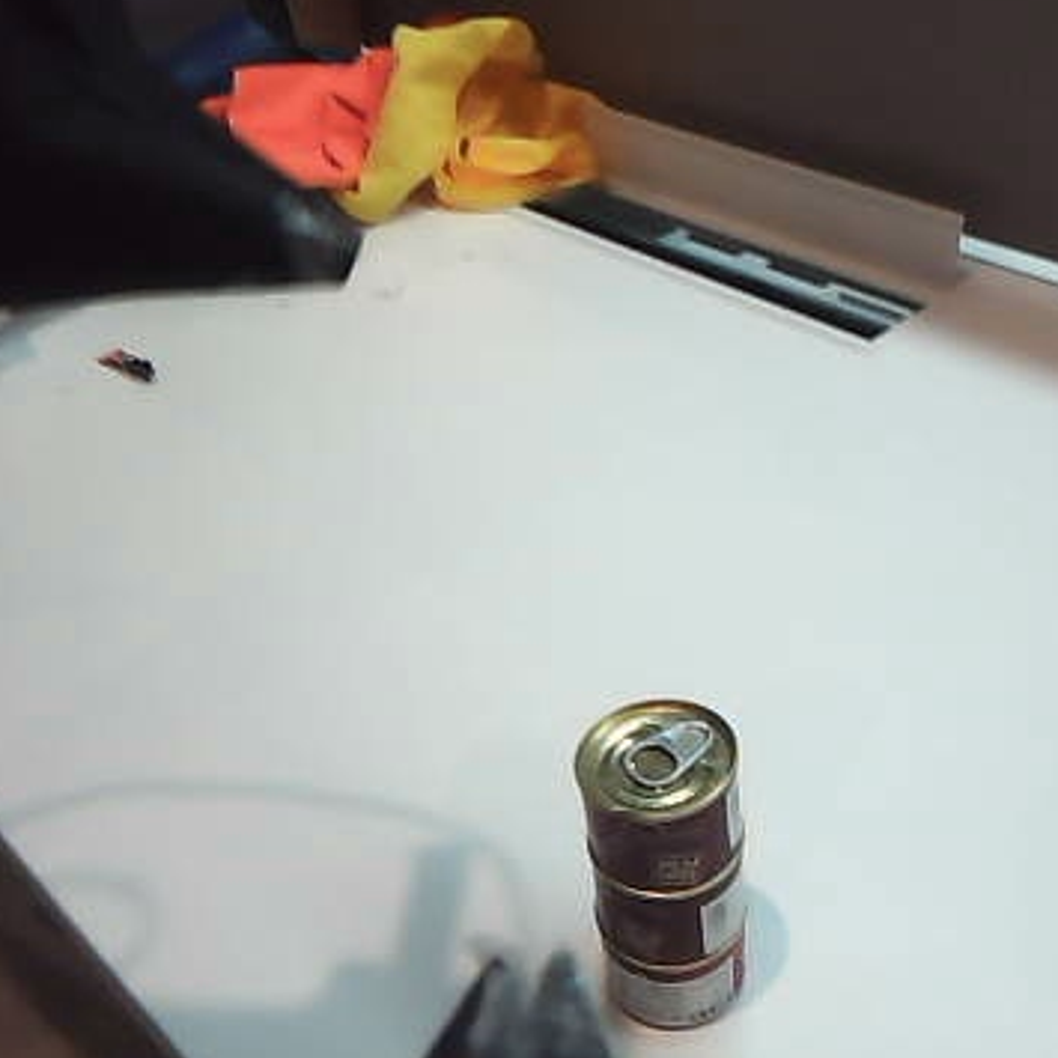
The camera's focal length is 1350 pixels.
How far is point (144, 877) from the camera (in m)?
0.550
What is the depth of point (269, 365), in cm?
89.4
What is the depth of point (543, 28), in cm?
112.6
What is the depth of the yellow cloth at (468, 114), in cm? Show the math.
Actual span ≈ 17.3 cm
Edge pixels: (381, 123), (586, 103)
Span in pixels = √((586 − 381)² + (123 − 103)²) = 206 px
Depth = focal length × actual span / span in pixels = 1350 × 17.3 / 206 = 113.4 cm
